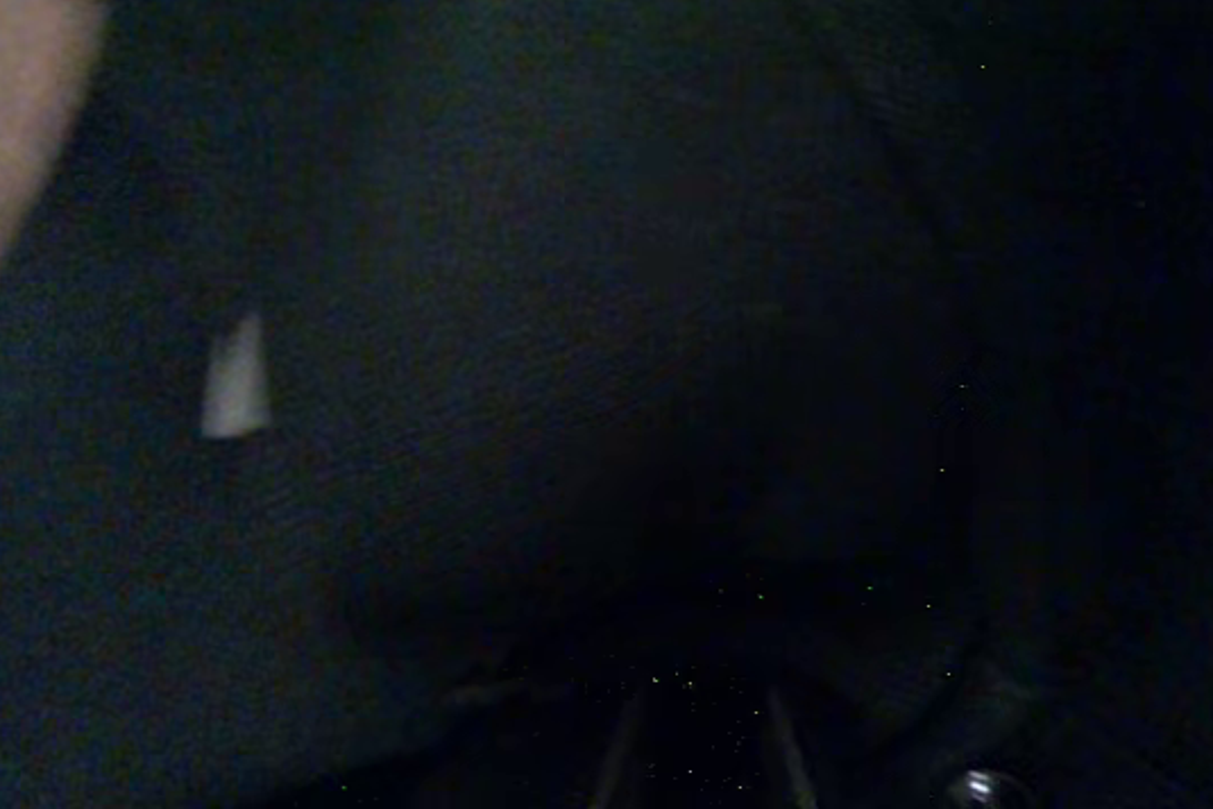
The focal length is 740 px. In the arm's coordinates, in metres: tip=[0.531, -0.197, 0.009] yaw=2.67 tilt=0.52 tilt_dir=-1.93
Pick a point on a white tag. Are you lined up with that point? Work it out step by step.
White tag: pixel (236, 381)
Where the gripper would land: (712, 633)
Offset right in the image ~ -0.074 m
Offset up in the image ~ 0.037 m
Image right, in the arm's axes = (cos(yaw), sin(yaw)) = (cos(2.67), sin(2.67)) = (-0.891, 0.454)
Image up, in the arm's axes = (-sin(yaw), cos(yaw)) = (-0.454, -0.891)
Move = offset right * image right + offset up * image up = -0.074 * (-0.891, 0.454) + 0.037 * (-0.454, -0.891) = (0.049, -0.067) m
New position = tip + move = (0.531, -0.197) + (0.049, -0.067) = (0.580, -0.264) m
Distance to move = sqrt(0.049**2 + (-0.067)**2) = 0.083 m
Lined up (within 0.02 m)? 0.083 >= 0.02, so no
